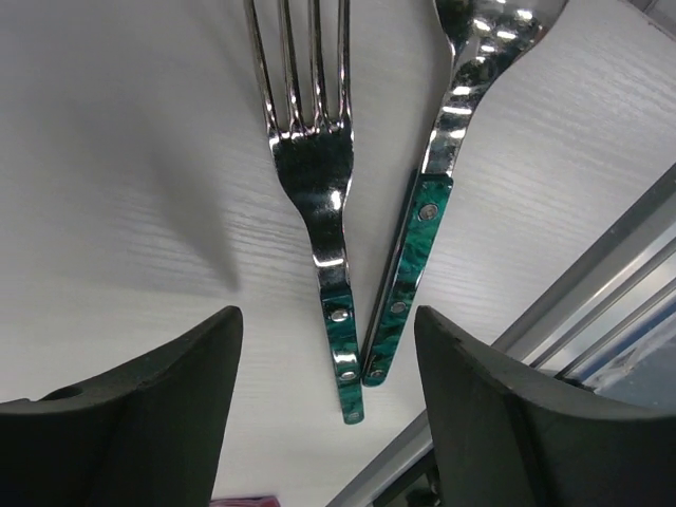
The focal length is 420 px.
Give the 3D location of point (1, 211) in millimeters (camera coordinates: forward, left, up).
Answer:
(115, 95, 13)

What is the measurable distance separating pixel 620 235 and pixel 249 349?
17.4 cm

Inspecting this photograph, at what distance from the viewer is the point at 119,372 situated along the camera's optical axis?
0.285 feet

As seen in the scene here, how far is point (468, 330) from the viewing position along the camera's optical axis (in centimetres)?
20.3

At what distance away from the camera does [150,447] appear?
7.4cm

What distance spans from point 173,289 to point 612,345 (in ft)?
0.795

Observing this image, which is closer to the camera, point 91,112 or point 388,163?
point 91,112

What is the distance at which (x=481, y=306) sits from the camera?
0.192 m

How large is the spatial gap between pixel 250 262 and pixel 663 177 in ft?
0.560

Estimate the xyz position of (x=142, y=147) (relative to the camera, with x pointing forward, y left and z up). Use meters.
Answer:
(0.111, 0.053, 0.030)

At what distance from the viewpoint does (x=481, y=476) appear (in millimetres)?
84

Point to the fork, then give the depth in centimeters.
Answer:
[317, 180], 12.1 centimeters

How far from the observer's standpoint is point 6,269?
128mm

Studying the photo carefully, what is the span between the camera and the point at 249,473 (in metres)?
0.261

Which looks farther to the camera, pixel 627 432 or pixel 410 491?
pixel 410 491

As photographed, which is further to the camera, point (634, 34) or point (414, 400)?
point (414, 400)

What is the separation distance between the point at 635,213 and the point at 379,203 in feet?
0.404

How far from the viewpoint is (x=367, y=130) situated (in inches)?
4.78
